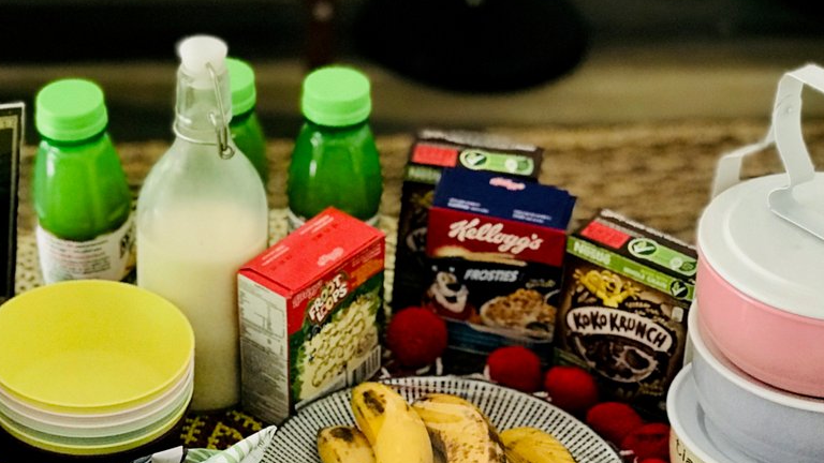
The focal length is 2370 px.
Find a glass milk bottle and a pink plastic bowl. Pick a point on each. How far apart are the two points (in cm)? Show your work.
Glass milk bottle: at (203, 220), depth: about 149.8 cm
Pink plastic bowl: at (808, 344), depth: about 137.8 cm
Gap in the image plane: about 36.6 cm
Depth gap = 149.8 - 137.8 = 12.0 cm
Total distance = sqrt(gap in the image plane^2 + depth gap^2) = sqrt(36.6^2 + 12.0^2) = 38.5 cm
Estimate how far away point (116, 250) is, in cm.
157.1
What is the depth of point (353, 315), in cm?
153.3
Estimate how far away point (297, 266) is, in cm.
148.2
